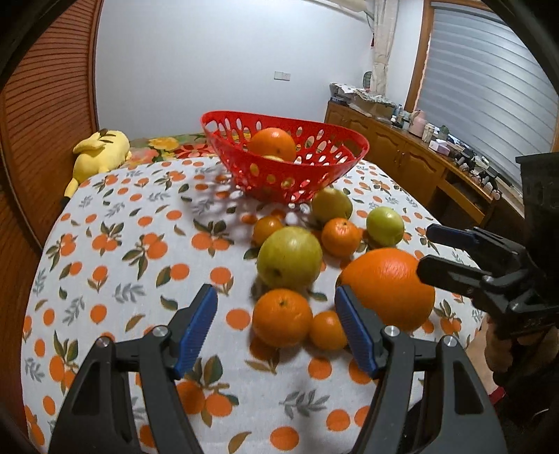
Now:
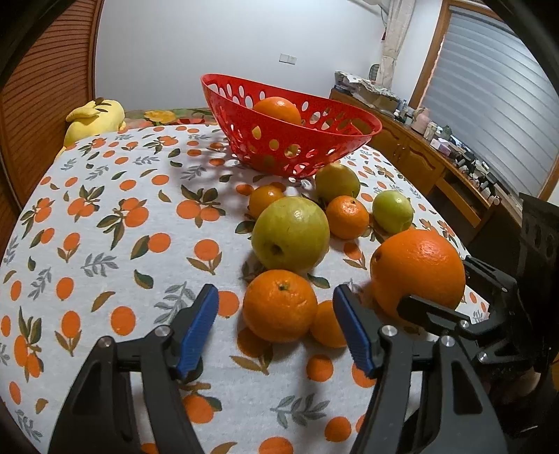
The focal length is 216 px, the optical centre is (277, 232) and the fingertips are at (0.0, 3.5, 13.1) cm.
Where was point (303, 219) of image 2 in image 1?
[295, 248]
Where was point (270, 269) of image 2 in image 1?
[273, 288]
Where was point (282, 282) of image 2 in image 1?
[281, 299]
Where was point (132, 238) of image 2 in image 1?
[155, 269]
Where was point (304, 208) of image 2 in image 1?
[296, 238]
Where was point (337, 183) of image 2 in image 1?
[331, 206]
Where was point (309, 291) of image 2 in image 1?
[304, 306]
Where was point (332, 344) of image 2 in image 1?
[329, 347]
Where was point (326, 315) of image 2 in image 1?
[322, 324]
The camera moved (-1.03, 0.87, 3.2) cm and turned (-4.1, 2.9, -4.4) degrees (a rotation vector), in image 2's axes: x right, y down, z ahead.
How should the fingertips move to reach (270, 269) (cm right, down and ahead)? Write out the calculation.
Same point in image 1: (273, 288)
Lens distortion: small
Without the rotation = (273, 288) rotated by (4.1, -2.9, 4.4) degrees = (259, 271)
Parallax in x = 259 - 270 = -11 px
Pixels from centre = 259 - 277 = -18 px
Depth = (focal length · move right - pixels from centre · move ahead) / parallax = (216 · (-1.03) - (-18) · 3.2) / (-11) = (-222.48 - (-57.6)) / (-11) = -164.88 / (-11) = 15.0 cm
Right of the camera = (x - centre x) · depth / focal length = (270 - 277) · 15.0 / 216 = -0.5 cm
Down from the camera = (y - centre y) · depth / focal length = (269 - 232) · 15.0 / 216 = 2.6 cm
Offset = (right, down, depth) - fingertips = (-0.5, 2.6, 15.0) - (0.0, 3.5, 13.1) = (-0.5, -0.9, 1.9) cm
Would closing now pinch that exact spot? no
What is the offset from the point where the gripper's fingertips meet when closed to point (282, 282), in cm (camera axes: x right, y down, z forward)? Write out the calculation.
Same point in image 1: (281, 299)
Lens distortion: small
Without the rotation = (281, 299) rotated by (4.1, -2.9, 4.4) degrees = (266, 282)
Parallax in x = 266 - 282 = -16 px
Pixels from centre = 266 - 277 = -11 px
Depth = (focal length · move right - pixels from centre · move ahead) / parallax = (216 · (-1.03) - (-11) · 3.2) / (-16) = (-222.48 - (-35.2)) / (-16) = -187.28 / (-16) = 11.7 cm
Right of the camera = (x - centre x) · depth / focal length = (282 - 277) · 11.7 / 216 = 0.3 cm
Down from the camera = (y - centre y) · depth / focal length = (282 - 232) · 11.7 / 216 = 2.7 cm
Offset = (right, down, depth) - fingertips = (0.3, 2.7, 11.7) - (0.0, 3.5, 13.1) = (0.3, -0.8, -1.4) cm
Would closing now pinch that exact spot? maybe
